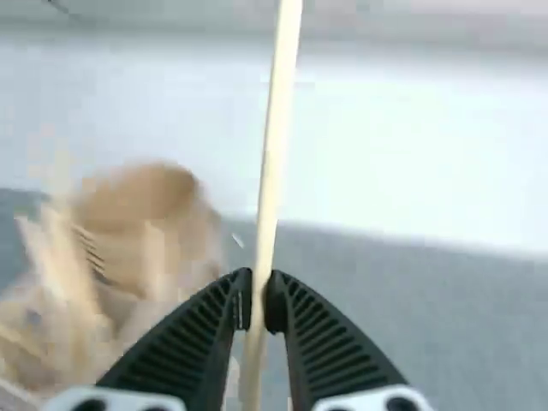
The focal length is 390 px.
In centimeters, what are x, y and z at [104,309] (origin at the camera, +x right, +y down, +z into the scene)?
(-9.8, 5.7, 21.2)

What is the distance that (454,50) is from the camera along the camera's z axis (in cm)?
36.2

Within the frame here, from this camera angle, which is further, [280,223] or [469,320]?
[280,223]

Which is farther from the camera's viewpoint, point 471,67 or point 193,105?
point 193,105

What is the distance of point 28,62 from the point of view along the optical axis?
446 mm

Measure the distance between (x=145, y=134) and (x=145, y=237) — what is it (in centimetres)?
31.3

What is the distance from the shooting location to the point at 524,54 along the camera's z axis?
13.78 inches

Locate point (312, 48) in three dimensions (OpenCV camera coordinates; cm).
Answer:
(2.8, -15.6, 38.3)

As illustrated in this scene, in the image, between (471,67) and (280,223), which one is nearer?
(471,67)

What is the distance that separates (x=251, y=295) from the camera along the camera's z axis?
0.406ft

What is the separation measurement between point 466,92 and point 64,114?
18.04 inches

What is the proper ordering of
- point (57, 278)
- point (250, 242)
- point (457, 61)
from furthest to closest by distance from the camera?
point (250, 242) > point (457, 61) > point (57, 278)

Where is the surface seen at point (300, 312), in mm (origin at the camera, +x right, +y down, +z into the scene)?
(4, 29, 106)

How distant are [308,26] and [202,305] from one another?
1.058 feet

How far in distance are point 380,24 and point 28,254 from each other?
0.45 metres

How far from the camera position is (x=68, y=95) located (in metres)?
0.46

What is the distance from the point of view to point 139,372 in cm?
8.1

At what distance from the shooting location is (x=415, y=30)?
0.35 meters

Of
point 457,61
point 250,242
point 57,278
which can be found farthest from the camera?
point 250,242

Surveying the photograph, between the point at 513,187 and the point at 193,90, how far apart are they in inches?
14.45

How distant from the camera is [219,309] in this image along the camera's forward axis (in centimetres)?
10.4

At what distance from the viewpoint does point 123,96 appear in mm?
448

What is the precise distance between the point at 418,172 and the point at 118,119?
1.172 ft
